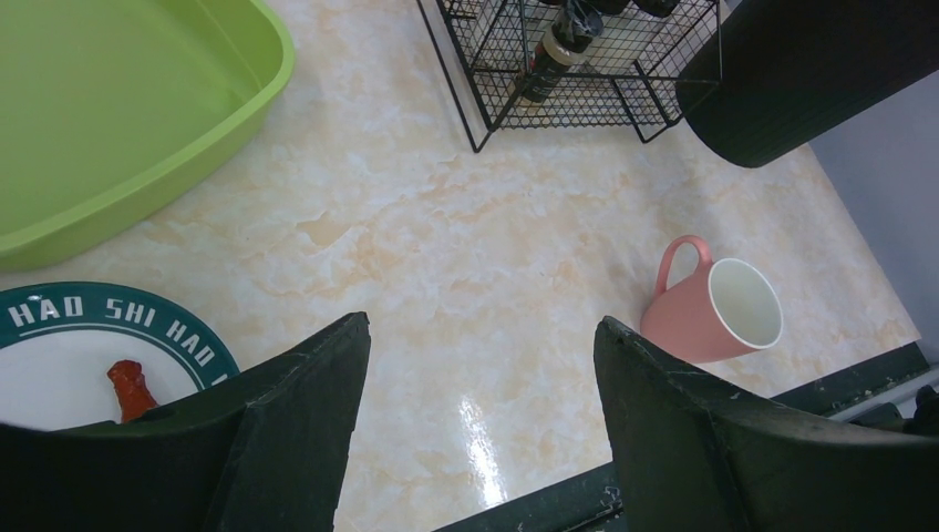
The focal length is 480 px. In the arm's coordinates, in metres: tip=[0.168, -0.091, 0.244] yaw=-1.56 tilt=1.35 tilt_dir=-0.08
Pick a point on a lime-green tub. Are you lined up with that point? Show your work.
Lime-green tub: pixel (142, 80)
Going straight down, the gripper lands at: (359, 430)
Error right in the picture ≈ -0.206 m
Error up in the picture ≈ 0.256 m
Picture right, in the arm's axes = (cos(yaw), sin(yaw)) = (cos(-1.56), sin(-1.56)) = (0.011, -1.000)
Picture up, in the arm's axes = (-sin(yaw), cos(yaw)) = (1.000, 0.011)
Move = error right × picture right + error up × picture up = -0.206 × (0.011, -1.000) + 0.256 × (1.000, 0.011) = (0.254, 0.209) m
Target = tip + move = (0.168, -0.091) + (0.254, 0.209) = (0.422, 0.118) m
Length of the move = √(0.254² + 0.209²) = 0.329 m
Lined up (within 0.02 m)? 0.329 ≥ 0.02, so no
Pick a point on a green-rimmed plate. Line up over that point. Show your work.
Green-rimmed plate: pixel (76, 326)
Going straight down, the gripper lands at: (359, 430)
Error right in the picture ≈ -0.183 m
Error up in the picture ≈ 0.049 m
Picture right, in the arm's axes = (cos(yaw), sin(yaw)) = (cos(-1.56), sin(-1.56)) = (0.011, -1.000)
Picture up, in the arm's axes = (-sin(yaw), cos(yaw)) = (1.000, 0.011)
Move = error right × picture right + error up × picture up = -0.183 × (0.011, -1.000) + 0.049 × (1.000, 0.011) = (0.047, 0.184) m
Target = tip + move = (0.168, -0.091) + (0.047, 0.184) = (0.215, 0.093) m
Length of the move = √(0.047² + 0.184²) = 0.190 m
Already lined up (within 0.02 m)? 0.190 ≥ 0.02, so no
